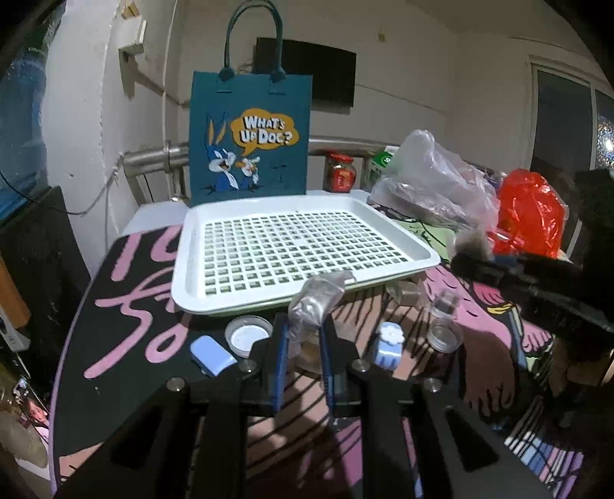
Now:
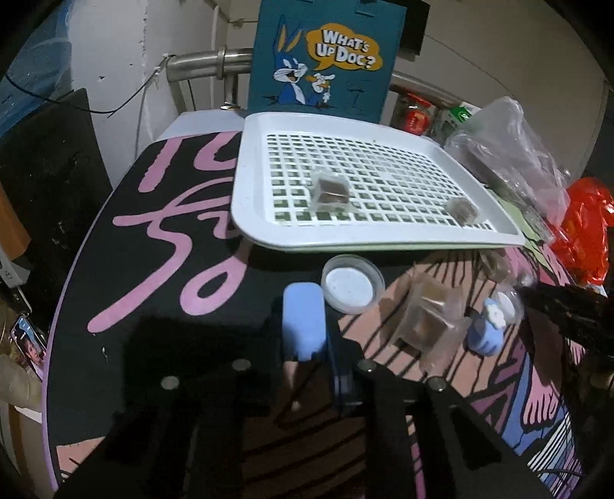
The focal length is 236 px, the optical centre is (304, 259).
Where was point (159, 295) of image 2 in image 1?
[132, 352]
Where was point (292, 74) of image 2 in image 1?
[223, 163]
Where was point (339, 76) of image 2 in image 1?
[264, 157]
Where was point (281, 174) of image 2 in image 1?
[213, 258]
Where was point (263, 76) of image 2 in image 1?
[199, 169]
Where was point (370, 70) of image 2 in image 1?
[289, 145]
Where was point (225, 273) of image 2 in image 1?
[174, 335]
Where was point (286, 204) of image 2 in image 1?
[214, 282]
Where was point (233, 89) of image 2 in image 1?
[181, 180]
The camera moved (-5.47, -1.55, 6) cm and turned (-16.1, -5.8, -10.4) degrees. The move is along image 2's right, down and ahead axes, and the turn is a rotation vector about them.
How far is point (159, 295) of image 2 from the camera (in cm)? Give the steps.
Same point in image 1: (132, 352)
Lens distortion: too large to triangulate
Depth ~ 12.7 cm
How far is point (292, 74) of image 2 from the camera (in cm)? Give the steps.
Same point in image 1: (223, 163)
Lens distortion: too large to triangulate
Depth ~ 31.3 cm
